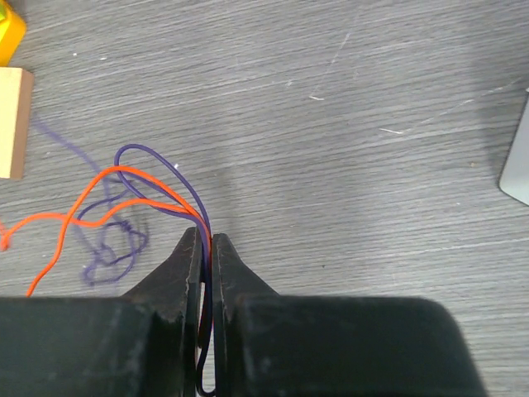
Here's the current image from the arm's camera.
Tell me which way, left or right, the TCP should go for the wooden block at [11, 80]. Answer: Left!
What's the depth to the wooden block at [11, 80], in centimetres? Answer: 24.0 centimetres.
